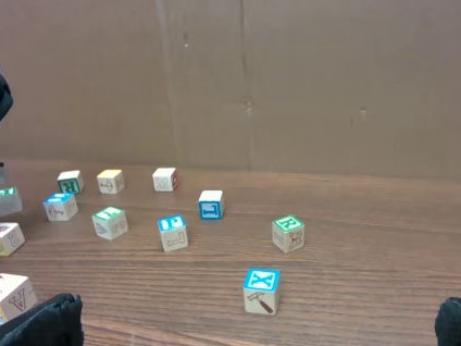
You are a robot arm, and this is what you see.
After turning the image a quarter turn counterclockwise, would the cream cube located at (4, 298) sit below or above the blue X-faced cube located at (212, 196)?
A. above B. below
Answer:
B.
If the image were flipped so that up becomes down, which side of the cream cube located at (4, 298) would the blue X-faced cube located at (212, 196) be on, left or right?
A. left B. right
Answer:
B.
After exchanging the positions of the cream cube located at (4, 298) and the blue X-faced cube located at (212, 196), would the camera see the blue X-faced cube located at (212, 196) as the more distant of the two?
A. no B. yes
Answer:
A.
